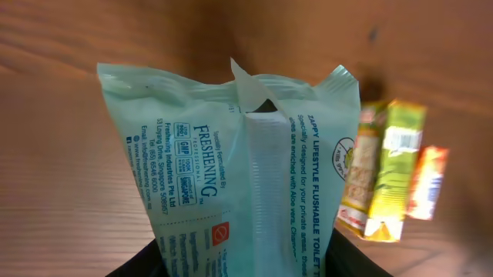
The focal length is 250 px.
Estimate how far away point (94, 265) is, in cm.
23.2
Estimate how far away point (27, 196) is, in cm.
21.4
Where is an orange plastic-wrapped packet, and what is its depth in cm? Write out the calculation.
Pixel: (430, 165)
Opposite edges: (417, 218), (435, 147)
Size in pixels = sqrt((435 - 417)**2 + (218 - 147)**2) = 73 px
True size ~ 7.3 cm
Distance = focal length * true size / size in pixels = 250 * 7.3 / 73 = 25.0 cm
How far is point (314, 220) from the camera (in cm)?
6.9
